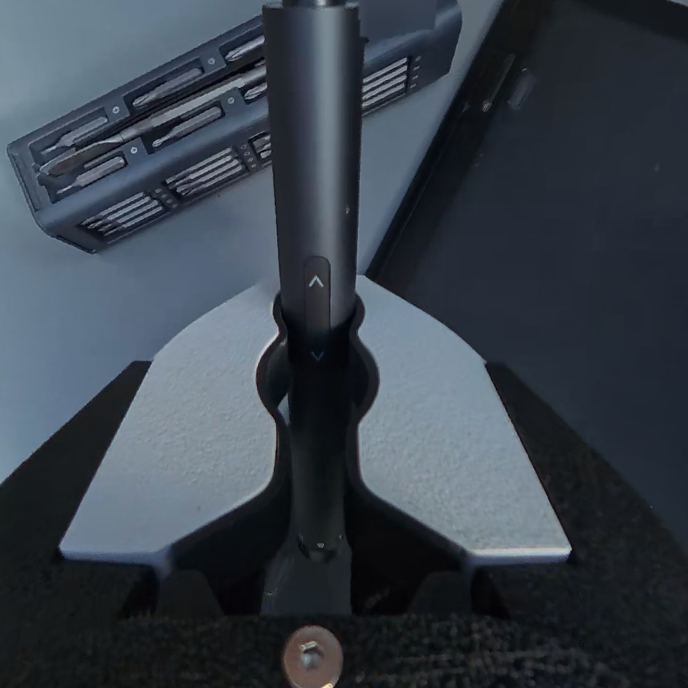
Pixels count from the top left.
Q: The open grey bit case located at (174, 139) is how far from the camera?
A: About 17.3 centimeters.
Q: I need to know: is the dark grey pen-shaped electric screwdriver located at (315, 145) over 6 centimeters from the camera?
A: Yes.
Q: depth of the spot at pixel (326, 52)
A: About 7.5 centimeters.
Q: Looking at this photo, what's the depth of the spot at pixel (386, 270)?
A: About 19.6 centimeters.
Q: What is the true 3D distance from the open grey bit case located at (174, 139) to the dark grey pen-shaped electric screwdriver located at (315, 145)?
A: About 11.4 centimeters.
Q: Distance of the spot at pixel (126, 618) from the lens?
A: About 5.8 centimeters.
